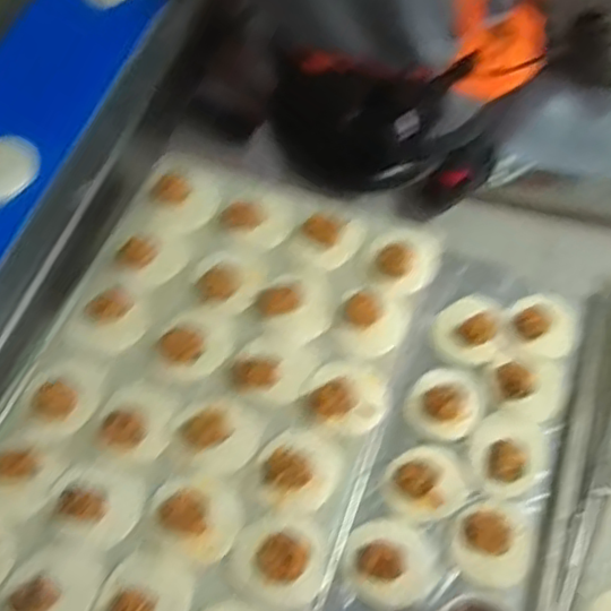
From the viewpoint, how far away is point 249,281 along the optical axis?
847mm

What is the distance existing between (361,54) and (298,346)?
1.414ft

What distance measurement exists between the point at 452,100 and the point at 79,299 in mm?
616

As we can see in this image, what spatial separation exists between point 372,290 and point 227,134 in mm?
994

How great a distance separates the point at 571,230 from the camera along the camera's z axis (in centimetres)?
179.1

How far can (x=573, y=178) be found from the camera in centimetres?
177.3

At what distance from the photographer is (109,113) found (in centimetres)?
100.5

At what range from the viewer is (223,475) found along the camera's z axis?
76.2cm

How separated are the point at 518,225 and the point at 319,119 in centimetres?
91.2

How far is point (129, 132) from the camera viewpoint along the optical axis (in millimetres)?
997

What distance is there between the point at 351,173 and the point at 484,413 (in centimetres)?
50.2

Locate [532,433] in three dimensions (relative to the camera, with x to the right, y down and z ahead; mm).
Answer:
(251, 142, 776)

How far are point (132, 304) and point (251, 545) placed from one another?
318 mm

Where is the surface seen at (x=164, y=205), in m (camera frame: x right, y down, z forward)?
(-0.182, -0.129, 0.921)

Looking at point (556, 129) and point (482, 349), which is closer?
point (482, 349)

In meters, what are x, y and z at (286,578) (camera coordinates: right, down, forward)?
(-0.018, 0.264, 0.677)

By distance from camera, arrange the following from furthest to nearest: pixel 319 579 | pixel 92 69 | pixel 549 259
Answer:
pixel 549 259 → pixel 92 69 → pixel 319 579

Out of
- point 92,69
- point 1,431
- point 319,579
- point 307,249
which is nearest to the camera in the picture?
point 319,579

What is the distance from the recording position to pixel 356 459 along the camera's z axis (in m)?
0.748

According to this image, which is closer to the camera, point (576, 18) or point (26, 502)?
point (26, 502)

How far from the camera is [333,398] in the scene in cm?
76.4

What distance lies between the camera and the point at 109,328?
0.849 m

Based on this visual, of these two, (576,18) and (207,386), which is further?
(576,18)
